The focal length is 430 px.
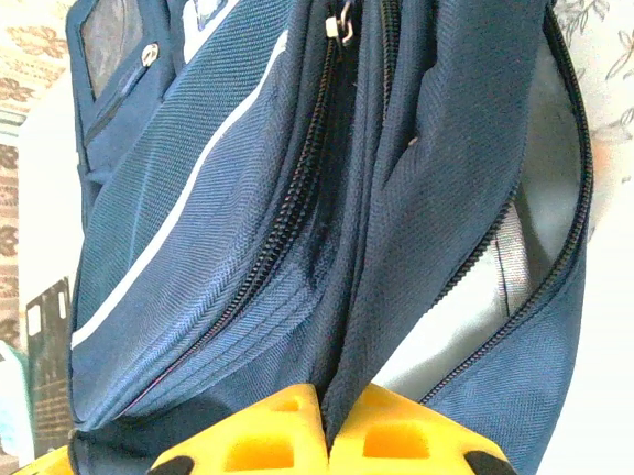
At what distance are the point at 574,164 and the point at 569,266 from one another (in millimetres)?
40

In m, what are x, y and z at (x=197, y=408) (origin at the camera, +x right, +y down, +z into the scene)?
(-0.054, 0.077, 0.193)

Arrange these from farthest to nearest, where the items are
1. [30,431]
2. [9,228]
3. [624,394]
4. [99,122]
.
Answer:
[9,228] → [30,431] → [99,122] → [624,394]

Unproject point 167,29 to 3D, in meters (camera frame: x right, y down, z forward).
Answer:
(-0.091, -0.127, 0.262)

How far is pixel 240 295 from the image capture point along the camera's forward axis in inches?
4.71

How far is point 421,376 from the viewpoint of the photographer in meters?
0.197

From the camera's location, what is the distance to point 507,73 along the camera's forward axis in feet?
0.330

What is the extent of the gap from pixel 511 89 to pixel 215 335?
110 millimetres

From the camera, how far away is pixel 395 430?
0.231 ft

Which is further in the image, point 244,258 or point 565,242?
point 565,242

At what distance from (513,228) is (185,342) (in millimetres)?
132

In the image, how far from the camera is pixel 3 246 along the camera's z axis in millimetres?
646

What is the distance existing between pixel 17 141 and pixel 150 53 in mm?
542

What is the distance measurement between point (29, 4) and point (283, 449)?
1.851 feet

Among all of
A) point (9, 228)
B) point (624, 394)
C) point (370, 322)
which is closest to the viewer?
point (370, 322)

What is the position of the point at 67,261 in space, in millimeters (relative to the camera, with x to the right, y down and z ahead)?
(-280, 27, 482)

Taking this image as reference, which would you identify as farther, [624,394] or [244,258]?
[624,394]

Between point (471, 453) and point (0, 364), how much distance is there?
633mm

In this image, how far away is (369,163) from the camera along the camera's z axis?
93mm

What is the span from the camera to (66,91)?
0.510 metres

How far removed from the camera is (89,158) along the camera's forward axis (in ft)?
1.090

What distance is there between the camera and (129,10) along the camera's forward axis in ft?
0.984
